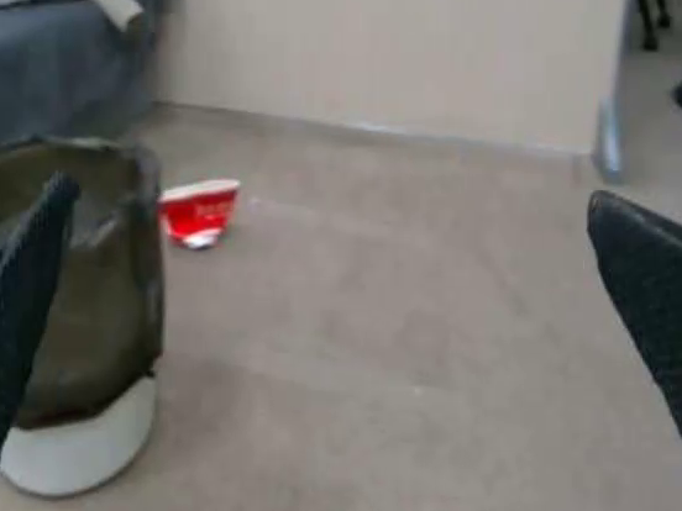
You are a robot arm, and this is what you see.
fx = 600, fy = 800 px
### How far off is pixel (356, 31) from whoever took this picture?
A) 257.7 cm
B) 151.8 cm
B

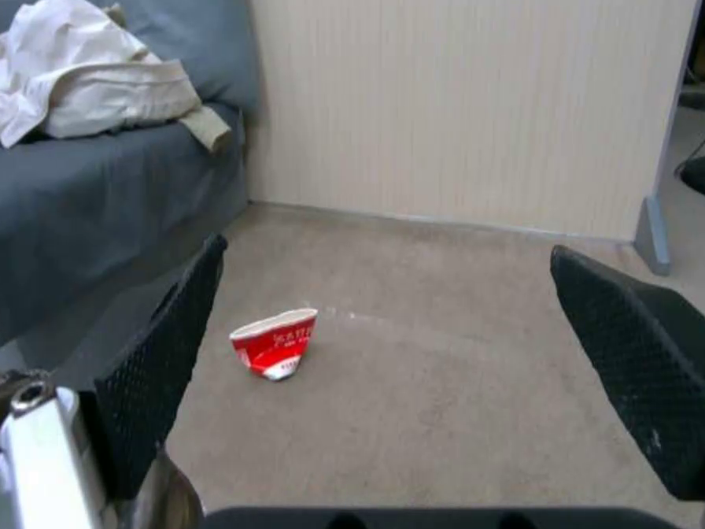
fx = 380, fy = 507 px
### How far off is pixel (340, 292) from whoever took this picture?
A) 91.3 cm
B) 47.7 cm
A

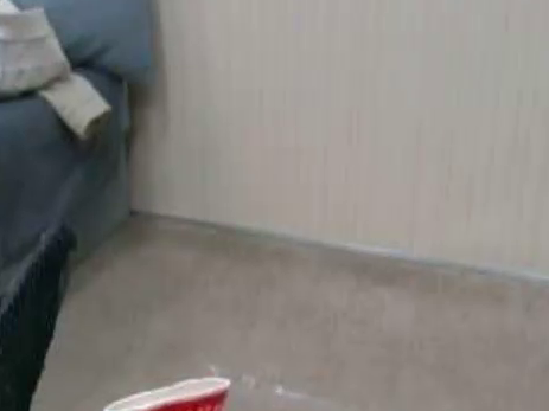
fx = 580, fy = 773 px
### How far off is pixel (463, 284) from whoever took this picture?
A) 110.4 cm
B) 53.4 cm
A

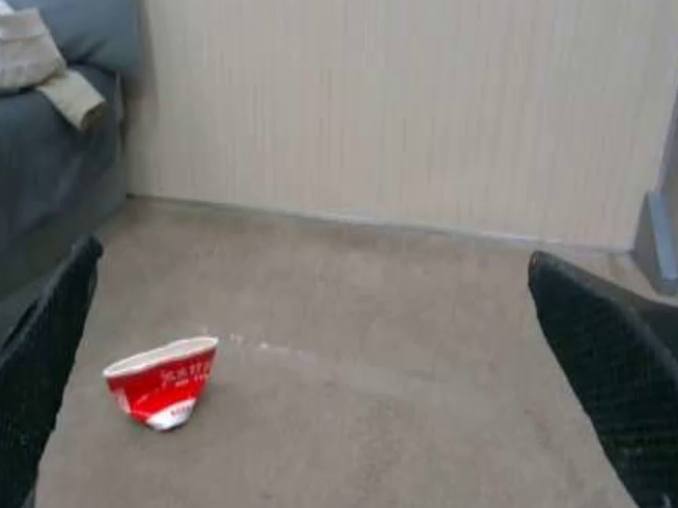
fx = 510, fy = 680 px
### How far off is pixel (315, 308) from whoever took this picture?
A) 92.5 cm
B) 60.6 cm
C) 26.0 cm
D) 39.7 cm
A

